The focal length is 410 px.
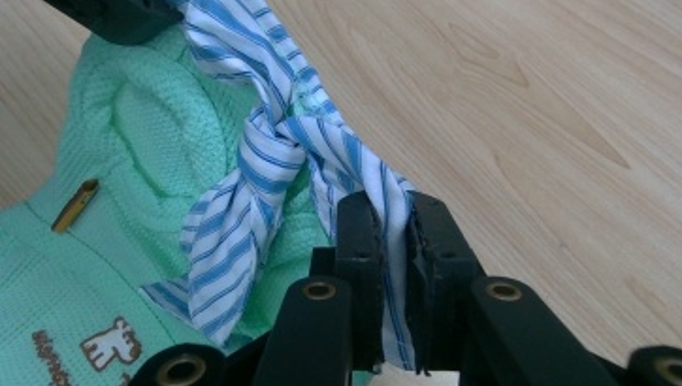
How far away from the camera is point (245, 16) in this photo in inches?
3.73

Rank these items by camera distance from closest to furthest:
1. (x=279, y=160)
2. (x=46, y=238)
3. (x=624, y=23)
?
(x=279, y=160) < (x=46, y=238) < (x=624, y=23)

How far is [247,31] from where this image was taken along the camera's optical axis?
93mm

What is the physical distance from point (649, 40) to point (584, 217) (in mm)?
127

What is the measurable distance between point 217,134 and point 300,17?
159 millimetres

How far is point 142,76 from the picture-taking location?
111 mm

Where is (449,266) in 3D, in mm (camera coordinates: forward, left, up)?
(75, -20, -14)

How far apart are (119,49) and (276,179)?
60mm

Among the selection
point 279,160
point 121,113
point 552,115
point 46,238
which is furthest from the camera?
point 552,115

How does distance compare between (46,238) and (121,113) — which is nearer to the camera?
(121,113)

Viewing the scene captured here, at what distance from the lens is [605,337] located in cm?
18.6

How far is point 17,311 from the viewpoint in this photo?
0.187 meters

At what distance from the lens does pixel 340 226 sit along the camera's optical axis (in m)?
0.086

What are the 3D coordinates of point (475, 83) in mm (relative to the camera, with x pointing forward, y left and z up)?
(232, -77, 62)

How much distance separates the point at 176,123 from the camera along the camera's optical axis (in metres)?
0.120

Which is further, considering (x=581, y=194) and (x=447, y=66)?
(x=447, y=66)

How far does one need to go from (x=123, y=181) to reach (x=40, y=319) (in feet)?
0.328

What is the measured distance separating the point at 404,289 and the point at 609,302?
15.4 centimetres

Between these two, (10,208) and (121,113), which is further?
(10,208)

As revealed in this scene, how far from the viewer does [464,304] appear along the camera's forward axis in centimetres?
7.4

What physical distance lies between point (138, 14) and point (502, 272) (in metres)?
0.180

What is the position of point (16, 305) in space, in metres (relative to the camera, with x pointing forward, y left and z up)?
(0.188, 0.147, -0.051)

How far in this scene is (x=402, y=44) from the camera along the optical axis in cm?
24.1
